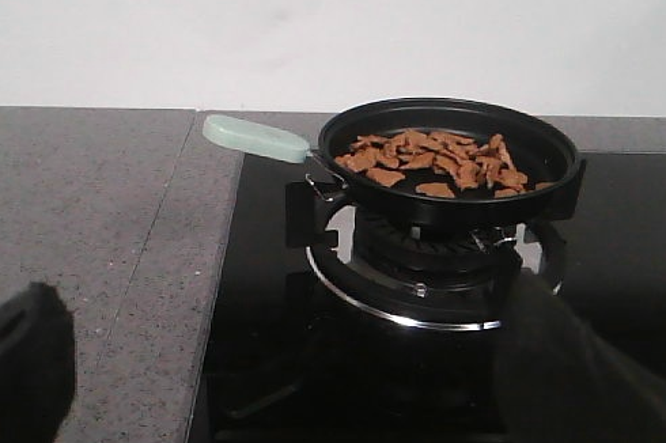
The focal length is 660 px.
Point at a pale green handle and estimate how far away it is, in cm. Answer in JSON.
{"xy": [246, 136], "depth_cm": 37.8}
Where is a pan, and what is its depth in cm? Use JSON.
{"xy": [542, 152], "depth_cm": 45.3}
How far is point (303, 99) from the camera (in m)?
0.711
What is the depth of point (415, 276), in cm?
42.3
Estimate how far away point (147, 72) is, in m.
0.696
